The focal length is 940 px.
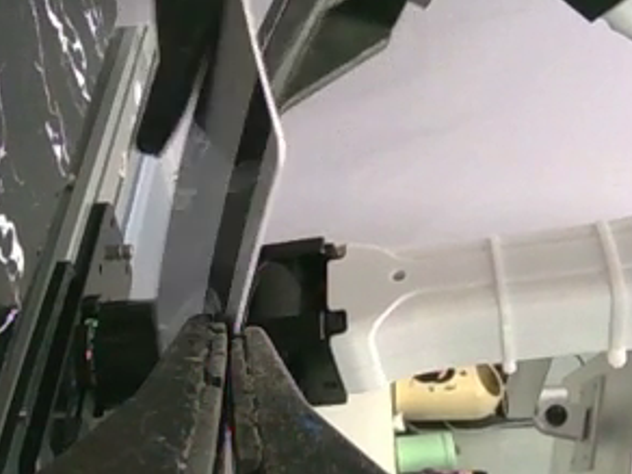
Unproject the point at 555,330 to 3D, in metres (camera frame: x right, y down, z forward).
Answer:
(0.112, 0.044, 0.455)

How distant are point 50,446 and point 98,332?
70mm

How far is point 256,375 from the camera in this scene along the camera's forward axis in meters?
0.116

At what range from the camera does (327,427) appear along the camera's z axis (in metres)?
0.099

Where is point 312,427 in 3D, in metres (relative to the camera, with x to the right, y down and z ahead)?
(-0.001, 0.020, 0.098)

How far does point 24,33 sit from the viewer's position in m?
0.466

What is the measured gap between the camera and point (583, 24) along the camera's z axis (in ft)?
2.292

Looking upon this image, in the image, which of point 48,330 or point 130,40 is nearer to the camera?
point 48,330

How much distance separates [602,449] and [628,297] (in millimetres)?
594

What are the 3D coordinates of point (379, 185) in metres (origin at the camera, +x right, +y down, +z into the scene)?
(0.053, -0.044, 0.808)

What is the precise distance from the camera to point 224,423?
10.7cm

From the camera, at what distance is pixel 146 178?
69.5cm

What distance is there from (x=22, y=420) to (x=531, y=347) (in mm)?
248

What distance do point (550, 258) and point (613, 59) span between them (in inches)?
12.87

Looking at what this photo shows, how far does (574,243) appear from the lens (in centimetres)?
44.7

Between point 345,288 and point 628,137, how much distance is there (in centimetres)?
38.9

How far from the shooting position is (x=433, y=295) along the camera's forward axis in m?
0.464

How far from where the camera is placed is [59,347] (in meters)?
0.482

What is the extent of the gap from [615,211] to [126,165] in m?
0.428
